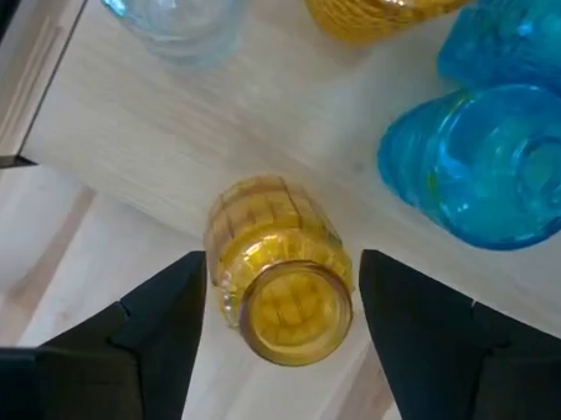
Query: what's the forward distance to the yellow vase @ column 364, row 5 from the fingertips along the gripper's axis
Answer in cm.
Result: It's 8.0 cm.
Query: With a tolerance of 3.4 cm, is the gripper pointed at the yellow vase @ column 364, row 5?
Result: No
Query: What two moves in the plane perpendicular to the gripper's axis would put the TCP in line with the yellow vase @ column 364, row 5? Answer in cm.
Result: You'd move 3.4 cm to the right and 7.4 cm up.
